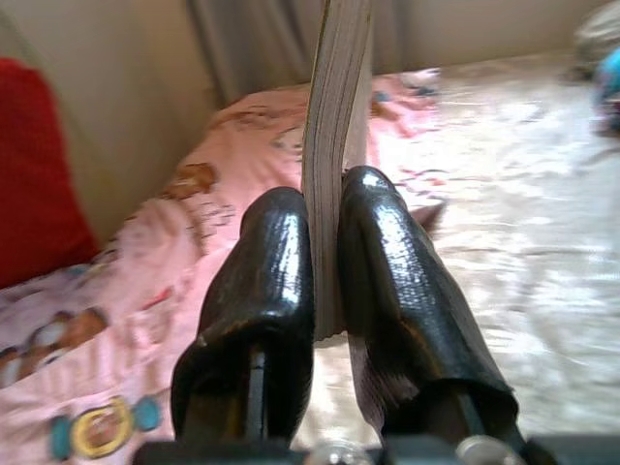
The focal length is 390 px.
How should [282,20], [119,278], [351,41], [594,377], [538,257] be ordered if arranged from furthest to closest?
1. [282,20]
2. [119,278]
3. [538,257]
4. [594,377]
5. [351,41]

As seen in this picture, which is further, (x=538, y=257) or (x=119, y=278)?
(x=119, y=278)

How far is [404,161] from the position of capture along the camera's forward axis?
838mm

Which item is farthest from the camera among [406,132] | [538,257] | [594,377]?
[406,132]

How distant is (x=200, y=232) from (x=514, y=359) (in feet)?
1.897

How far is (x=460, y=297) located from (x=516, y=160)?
0.840 m

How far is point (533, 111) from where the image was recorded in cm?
90.8

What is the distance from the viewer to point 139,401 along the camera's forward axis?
19.07 inches

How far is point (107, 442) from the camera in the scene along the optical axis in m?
0.451

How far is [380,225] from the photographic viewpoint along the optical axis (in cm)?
6.8

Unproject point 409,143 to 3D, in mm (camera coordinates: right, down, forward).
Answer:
(239, -197, 890)

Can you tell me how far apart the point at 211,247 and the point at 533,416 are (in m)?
0.547

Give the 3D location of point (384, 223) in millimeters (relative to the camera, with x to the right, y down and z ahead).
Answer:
(14, -1, 68)

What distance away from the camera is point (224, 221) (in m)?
0.780

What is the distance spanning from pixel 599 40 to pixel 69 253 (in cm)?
130.7

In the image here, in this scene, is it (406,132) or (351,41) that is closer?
(351,41)

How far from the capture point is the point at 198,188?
909 millimetres

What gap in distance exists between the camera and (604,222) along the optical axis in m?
0.606

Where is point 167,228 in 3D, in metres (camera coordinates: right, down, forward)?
(-0.296, -0.001, 0.825)

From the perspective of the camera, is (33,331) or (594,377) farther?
(33,331)

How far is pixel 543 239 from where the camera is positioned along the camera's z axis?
0.606 meters

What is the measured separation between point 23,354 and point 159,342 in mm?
249

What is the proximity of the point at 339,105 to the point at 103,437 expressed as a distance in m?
0.525
